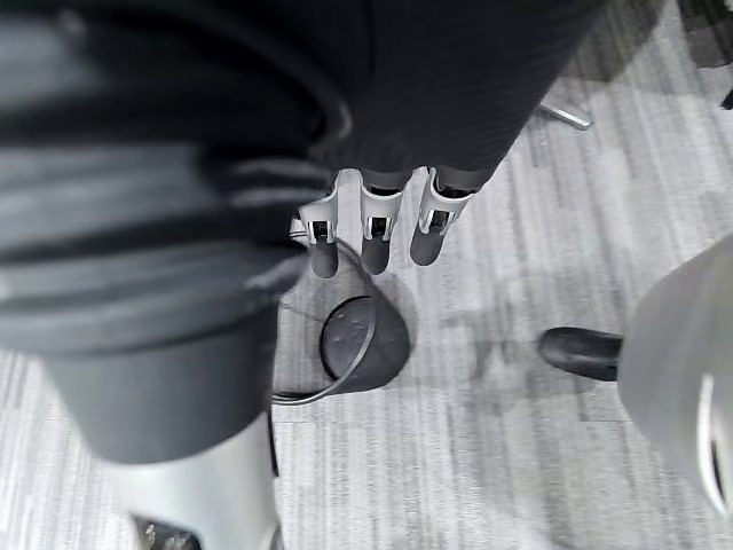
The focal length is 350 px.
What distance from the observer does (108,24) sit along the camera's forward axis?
0.118 ft

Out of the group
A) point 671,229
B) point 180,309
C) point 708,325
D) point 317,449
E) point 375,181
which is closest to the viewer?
point 180,309

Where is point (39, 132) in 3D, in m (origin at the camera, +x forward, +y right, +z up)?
(0.040, -0.037, 0.018)

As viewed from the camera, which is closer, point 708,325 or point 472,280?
point 708,325

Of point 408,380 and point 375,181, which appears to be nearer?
point 375,181

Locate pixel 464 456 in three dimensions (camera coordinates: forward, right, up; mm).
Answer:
(548, 174, -267)

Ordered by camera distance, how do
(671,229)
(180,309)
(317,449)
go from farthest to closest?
1. (317,449)
2. (671,229)
3. (180,309)

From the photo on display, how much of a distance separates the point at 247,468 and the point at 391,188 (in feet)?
0.310

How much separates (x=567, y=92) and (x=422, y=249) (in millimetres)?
662

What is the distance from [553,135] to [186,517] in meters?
0.745

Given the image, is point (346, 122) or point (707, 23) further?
point (707, 23)

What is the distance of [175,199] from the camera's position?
0.157ft

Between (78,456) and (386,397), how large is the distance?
31.20 inches

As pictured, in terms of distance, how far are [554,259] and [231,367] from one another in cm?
61.5

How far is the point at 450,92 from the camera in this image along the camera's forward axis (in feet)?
0.205

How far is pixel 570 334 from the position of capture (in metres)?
0.514

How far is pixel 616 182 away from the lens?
55.8 cm

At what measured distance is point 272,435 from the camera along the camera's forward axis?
0.079 meters

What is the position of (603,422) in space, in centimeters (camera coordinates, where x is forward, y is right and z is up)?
(49.7, 36.0, -19.3)

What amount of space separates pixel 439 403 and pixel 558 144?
19.68 inches

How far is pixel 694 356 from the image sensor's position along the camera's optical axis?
226 mm

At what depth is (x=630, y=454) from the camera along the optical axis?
0.479m

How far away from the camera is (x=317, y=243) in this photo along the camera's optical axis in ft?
0.484
